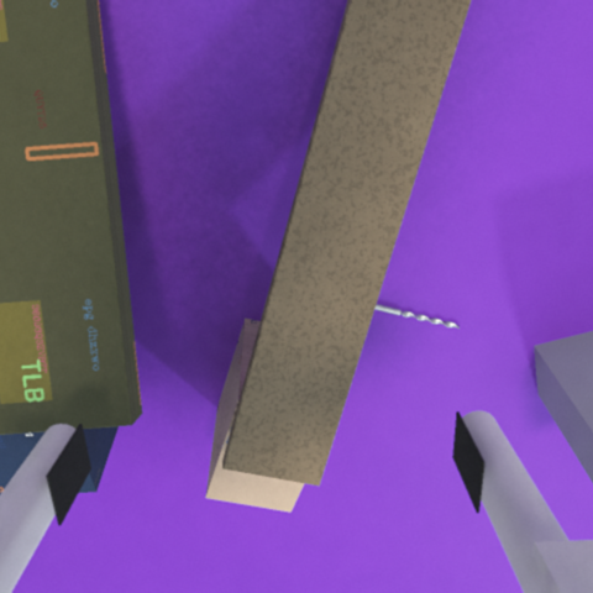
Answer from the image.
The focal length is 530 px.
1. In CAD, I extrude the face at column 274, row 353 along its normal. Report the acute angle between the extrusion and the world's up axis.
19 degrees
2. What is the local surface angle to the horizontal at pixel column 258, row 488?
0 degrees
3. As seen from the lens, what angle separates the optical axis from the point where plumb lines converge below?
32 degrees
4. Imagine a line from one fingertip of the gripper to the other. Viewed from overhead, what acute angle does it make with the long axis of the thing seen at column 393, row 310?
19 degrees
